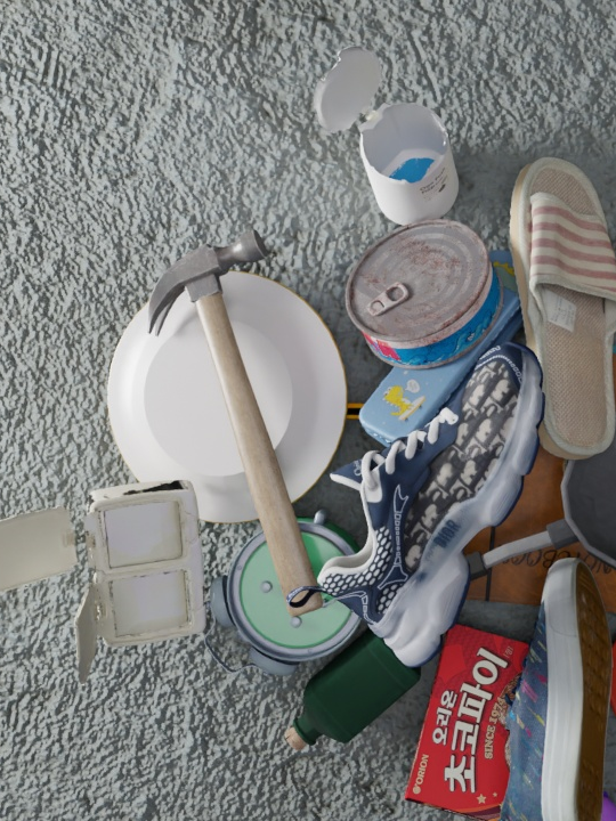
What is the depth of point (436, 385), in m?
0.877
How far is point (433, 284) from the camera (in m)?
0.879
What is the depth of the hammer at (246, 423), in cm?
90.2
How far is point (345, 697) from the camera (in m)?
0.908
